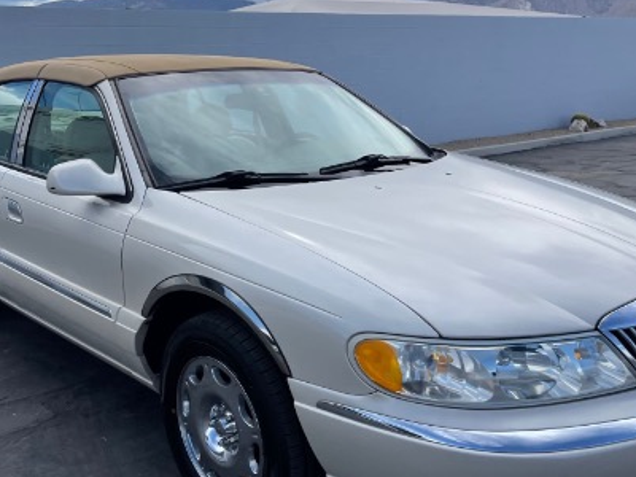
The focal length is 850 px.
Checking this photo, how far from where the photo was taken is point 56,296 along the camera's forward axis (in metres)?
3.77

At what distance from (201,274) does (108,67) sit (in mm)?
1498

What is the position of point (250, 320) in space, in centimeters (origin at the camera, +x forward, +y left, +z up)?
(268, 21, -26)

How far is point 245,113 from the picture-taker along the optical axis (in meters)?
3.78

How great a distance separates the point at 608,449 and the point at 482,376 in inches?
14.7

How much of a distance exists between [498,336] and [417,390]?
10.6 inches

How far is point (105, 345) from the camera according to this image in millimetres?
3537

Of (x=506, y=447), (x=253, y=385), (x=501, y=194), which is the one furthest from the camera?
(x=501, y=194)

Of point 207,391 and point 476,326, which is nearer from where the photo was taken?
point 476,326

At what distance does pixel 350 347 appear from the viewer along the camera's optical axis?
7.99ft

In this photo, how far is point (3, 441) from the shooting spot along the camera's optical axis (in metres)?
3.74

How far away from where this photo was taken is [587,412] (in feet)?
7.71

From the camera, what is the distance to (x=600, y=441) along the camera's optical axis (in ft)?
7.54

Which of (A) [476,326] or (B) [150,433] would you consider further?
(B) [150,433]

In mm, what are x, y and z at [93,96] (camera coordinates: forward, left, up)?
(3753, 1004, 635)

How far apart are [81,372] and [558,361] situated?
284 centimetres

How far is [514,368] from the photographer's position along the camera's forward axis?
7.78 feet

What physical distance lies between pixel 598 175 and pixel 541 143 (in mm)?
3561

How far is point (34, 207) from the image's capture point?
3.87m

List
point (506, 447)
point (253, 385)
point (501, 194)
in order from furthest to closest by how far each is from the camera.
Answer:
point (501, 194) > point (253, 385) > point (506, 447)

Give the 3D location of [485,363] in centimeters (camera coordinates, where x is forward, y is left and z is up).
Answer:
(236, -46, -34)

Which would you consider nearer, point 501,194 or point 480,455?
point 480,455

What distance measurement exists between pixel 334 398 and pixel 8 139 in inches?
105
